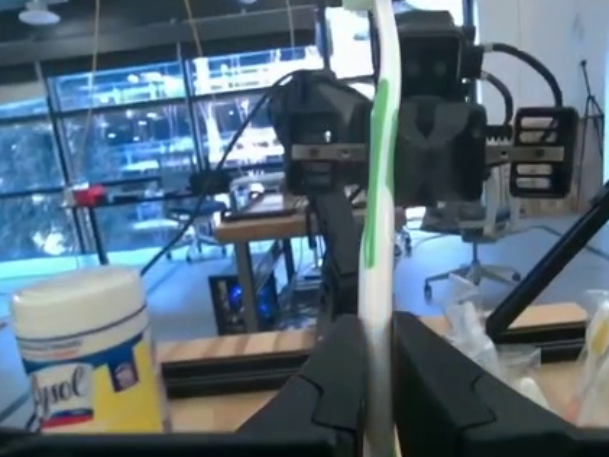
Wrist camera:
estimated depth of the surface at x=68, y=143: 177.9 in
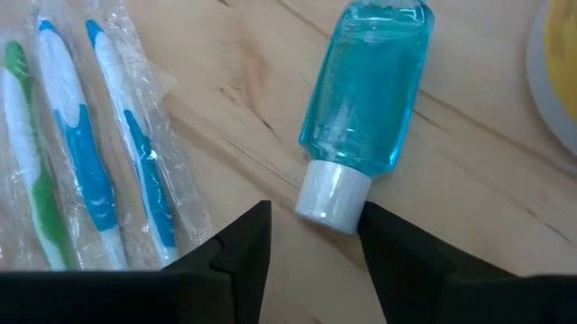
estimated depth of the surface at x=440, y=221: 4.1 in
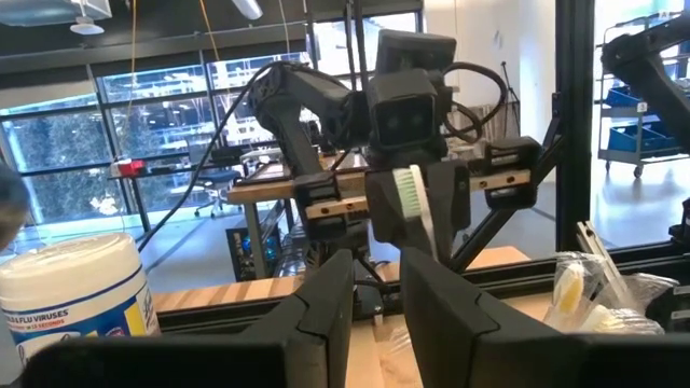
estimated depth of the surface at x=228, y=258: 121.0 in
